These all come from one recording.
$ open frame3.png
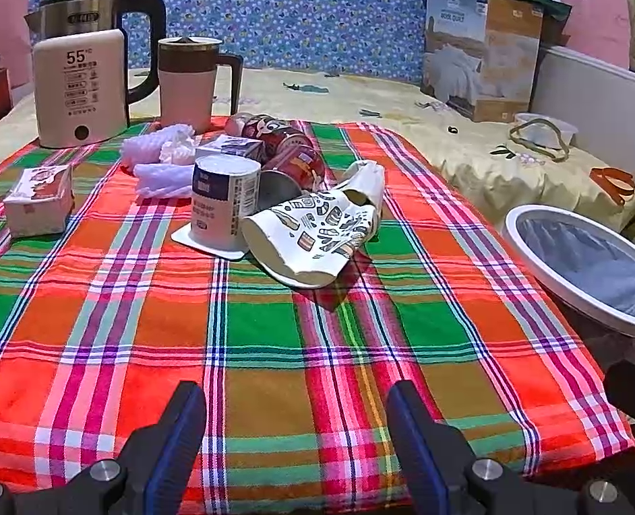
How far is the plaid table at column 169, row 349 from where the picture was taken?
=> approximately 20.9 cm
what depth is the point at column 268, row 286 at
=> approximately 26.8 cm
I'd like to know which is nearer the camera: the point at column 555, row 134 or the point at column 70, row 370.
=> the point at column 70, row 370
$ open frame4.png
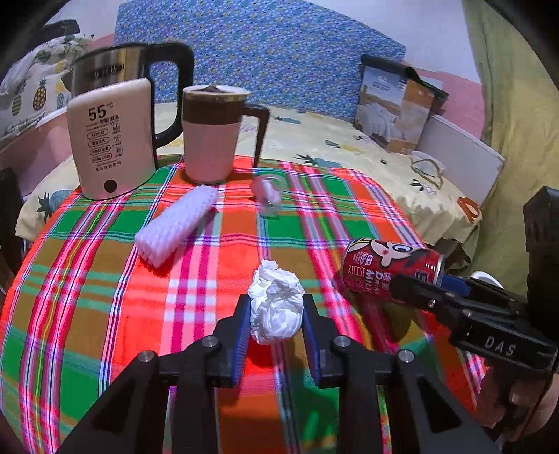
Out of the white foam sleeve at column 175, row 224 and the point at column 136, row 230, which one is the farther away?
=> the point at column 136, row 230
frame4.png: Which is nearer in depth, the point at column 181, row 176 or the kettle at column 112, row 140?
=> the kettle at column 112, row 140
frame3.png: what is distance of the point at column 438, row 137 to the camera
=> approximately 98.4 cm
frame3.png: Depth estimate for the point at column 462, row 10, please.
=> approximately 125.9 cm
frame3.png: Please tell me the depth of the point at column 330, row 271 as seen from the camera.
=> approximately 25.5 cm
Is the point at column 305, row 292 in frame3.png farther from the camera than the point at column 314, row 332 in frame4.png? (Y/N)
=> Y
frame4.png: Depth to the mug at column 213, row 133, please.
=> approximately 23.3 cm
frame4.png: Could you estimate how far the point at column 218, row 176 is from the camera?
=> approximately 28.6 cm
